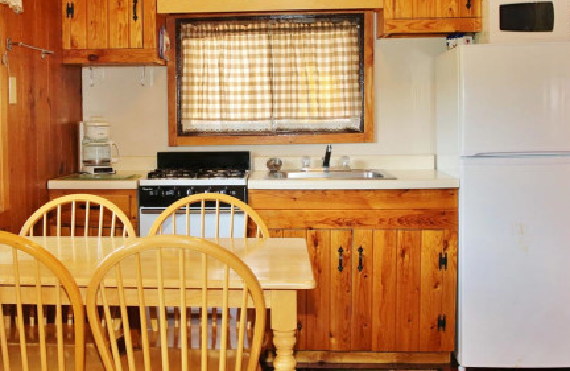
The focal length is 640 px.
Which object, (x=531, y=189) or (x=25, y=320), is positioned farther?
(x=531, y=189)

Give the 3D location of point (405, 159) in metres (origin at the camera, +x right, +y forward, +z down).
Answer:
(0.67, 3.67, -0.15)

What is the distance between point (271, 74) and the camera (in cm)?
365

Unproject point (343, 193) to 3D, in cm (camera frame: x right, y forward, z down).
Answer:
(28, 313, 4)

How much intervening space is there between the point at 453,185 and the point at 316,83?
1.01m

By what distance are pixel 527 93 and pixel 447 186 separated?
0.55m

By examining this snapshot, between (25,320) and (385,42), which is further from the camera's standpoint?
(385,42)

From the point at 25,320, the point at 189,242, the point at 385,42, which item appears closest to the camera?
the point at 189,242

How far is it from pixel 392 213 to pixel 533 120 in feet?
2.47

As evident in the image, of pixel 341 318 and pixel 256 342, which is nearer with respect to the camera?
pixel 256 342

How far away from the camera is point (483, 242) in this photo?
308cm

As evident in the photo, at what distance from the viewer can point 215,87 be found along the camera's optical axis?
366cm

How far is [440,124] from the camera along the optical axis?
349cm

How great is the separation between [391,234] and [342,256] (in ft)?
0.84

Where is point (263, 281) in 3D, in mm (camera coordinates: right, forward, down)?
(-62, 1745, 259)

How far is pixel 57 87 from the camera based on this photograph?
323cm

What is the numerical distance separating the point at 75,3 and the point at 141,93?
646 mm

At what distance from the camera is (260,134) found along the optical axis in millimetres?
3670

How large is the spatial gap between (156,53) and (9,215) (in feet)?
3.86

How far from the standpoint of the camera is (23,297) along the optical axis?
1.73 m

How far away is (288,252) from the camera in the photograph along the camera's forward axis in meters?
2.11

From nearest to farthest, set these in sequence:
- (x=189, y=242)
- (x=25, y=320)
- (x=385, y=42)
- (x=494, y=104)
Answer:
1. (x=189, y=242)
2. (x=25, y=320)
3. (x=494, y=104)
4. (x=385, y=42)

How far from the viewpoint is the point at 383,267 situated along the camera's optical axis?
315 centimetres
